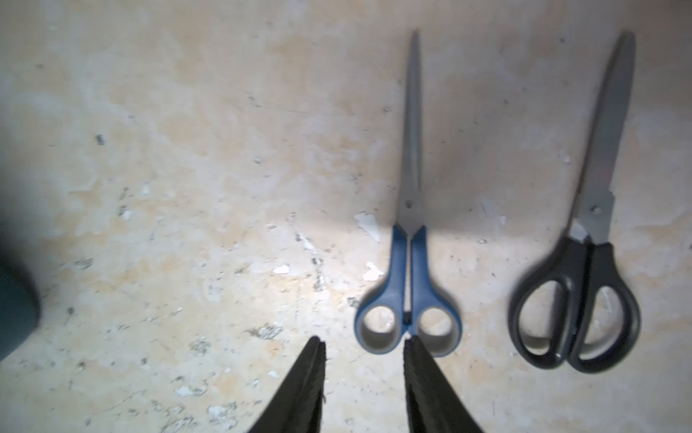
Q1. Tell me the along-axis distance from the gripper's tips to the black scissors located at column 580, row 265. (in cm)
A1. about 5cm

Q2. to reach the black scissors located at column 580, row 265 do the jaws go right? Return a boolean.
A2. true

